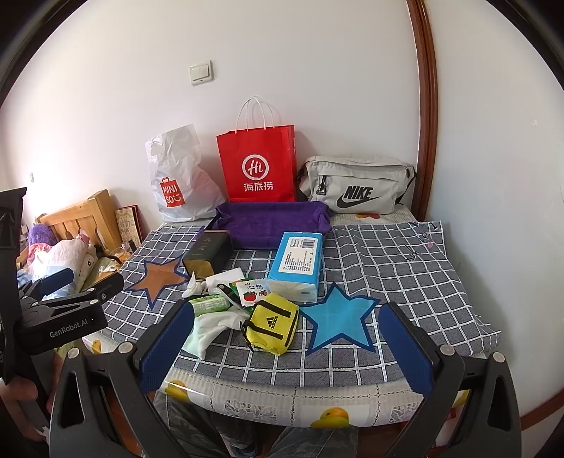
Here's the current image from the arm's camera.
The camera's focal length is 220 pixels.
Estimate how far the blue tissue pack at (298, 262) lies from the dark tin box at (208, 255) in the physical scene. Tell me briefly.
Estimated: 19.4 centimetres.
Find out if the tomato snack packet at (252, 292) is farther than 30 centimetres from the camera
Yes
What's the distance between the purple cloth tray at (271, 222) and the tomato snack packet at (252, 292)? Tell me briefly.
My estimate is 30.3 centimetres.
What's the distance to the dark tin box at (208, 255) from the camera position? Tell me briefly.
Estimated at 44.7 centimetres.
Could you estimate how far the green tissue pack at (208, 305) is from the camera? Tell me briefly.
Looks like 34.0 centimetres.
